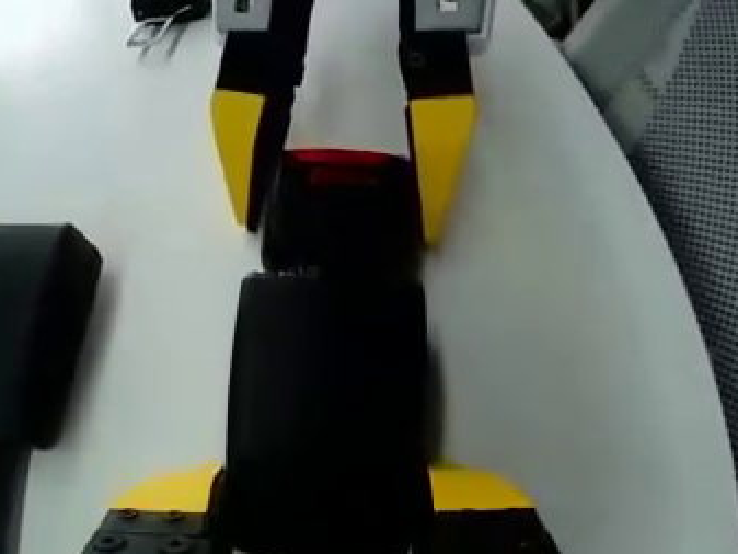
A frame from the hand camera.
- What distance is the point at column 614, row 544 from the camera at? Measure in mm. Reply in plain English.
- The depth of the point at column 614, row 544 is 115 millimeters.
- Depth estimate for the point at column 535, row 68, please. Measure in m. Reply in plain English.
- From the lens, the point at column 535, row 68 is about 0.223 meters away.
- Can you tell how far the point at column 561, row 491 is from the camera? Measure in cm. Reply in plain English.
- Looking through the camera, the point at column 561, row 491 is about 12.4 centimeters away.
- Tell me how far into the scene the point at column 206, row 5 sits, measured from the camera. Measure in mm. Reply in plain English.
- In camera coordinates, the point at column 206, row 5 has a depth of 235 millimeters.
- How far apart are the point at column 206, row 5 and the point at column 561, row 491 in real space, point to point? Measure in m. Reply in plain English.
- From the point at column 206, row 5 to the point at column 561, row 491 it is 0.300 meters.
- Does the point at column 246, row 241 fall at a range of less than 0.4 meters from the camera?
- Yes.
